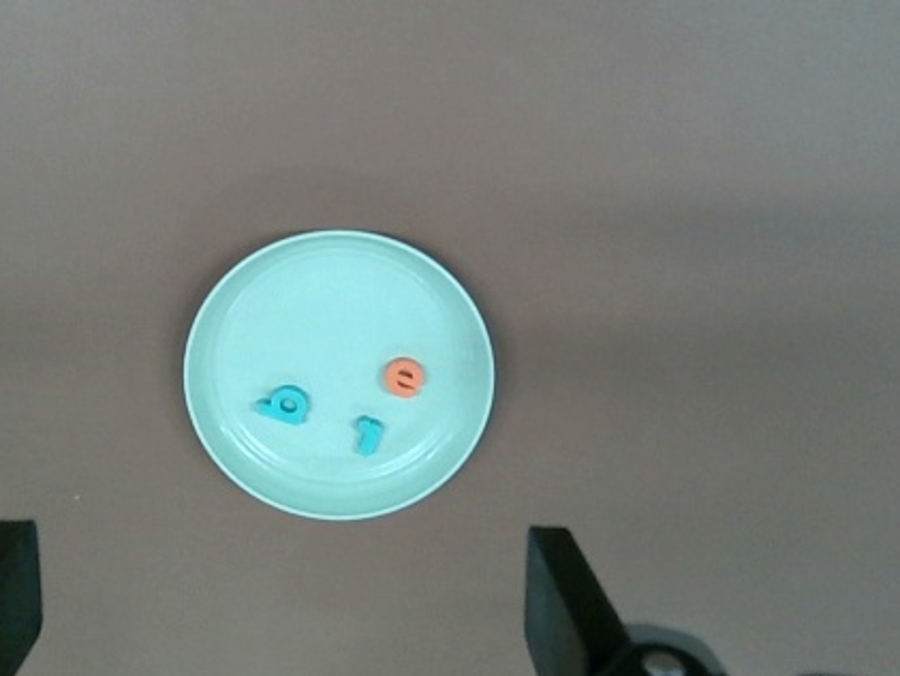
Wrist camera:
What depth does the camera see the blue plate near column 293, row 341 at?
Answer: 54.3 cm
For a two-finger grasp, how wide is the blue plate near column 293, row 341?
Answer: 19.7 cm
